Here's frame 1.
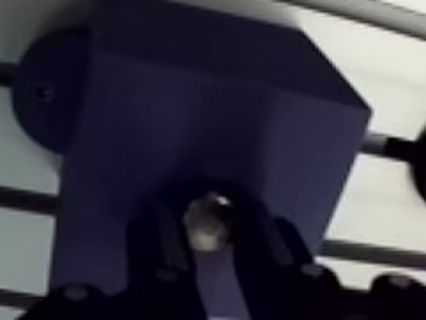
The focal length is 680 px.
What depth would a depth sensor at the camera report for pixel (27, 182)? 10 inches.
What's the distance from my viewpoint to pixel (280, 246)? 6 inches.
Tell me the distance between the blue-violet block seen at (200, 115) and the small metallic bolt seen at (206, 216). 1 inch.
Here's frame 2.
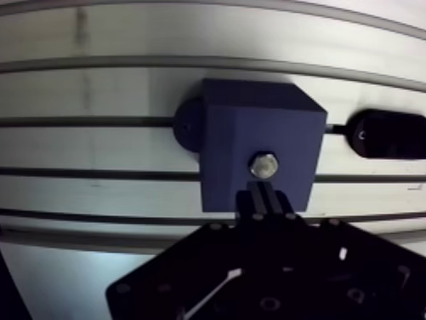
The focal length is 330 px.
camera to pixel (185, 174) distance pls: 11 inches.
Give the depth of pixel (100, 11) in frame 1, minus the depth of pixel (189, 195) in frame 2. -4 inches.
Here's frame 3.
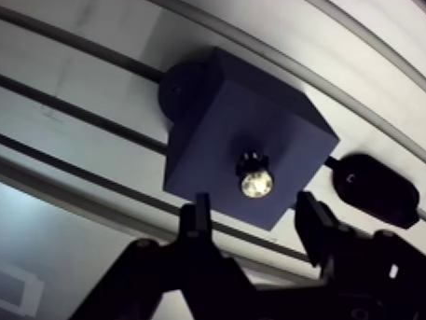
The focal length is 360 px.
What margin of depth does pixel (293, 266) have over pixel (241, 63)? 5 inches.
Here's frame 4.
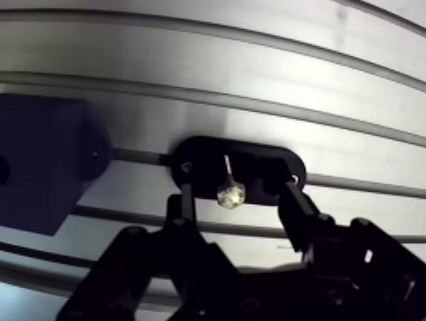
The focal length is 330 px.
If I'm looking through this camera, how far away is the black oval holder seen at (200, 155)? 9 inches.
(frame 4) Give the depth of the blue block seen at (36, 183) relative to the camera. 6 inches.
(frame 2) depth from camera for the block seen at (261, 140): 8 inches.
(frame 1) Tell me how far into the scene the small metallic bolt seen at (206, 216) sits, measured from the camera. 7 inches.
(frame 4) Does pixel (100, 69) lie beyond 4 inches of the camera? Yep.
